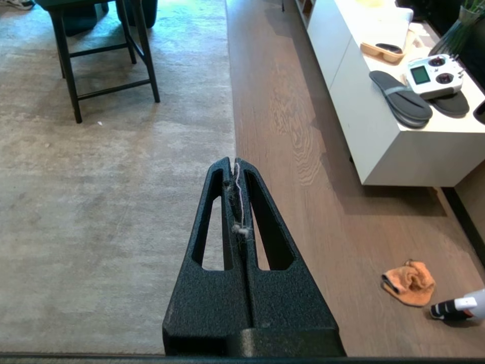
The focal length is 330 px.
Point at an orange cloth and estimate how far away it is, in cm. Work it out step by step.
Position in the image: (408, 282)
Edge pixels: (393, 295), (430, 274)
Size in pixels = sqrt((430 - 393)^2 + (295 - 274)^2) = 43 px
Physical size ≈ 14.4 cm
Depth = focal length * physical size / size in pixels = 330 * 14.4 / 43 = 110.5 cm
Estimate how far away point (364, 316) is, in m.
1.091
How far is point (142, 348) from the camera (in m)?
1.007
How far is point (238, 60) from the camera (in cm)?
195.1
